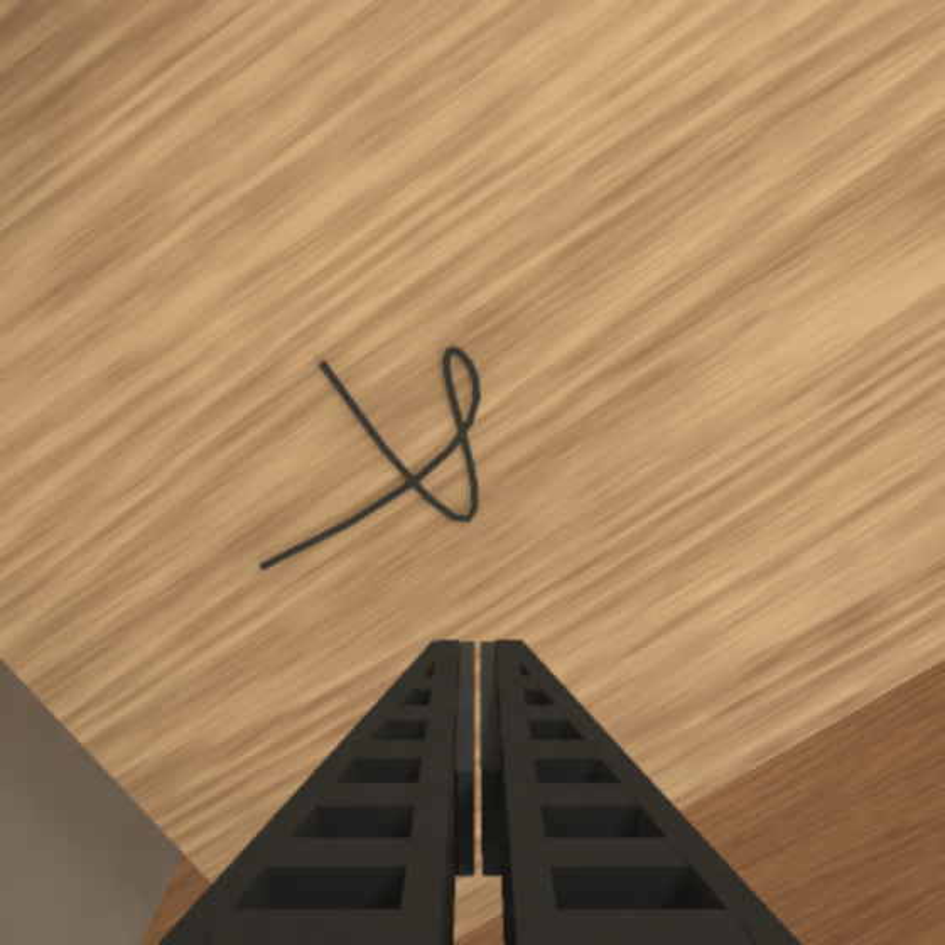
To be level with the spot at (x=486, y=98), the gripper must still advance 262 mm.
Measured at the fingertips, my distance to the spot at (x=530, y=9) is 324 mm.
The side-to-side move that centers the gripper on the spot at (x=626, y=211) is 74 mm to the right.
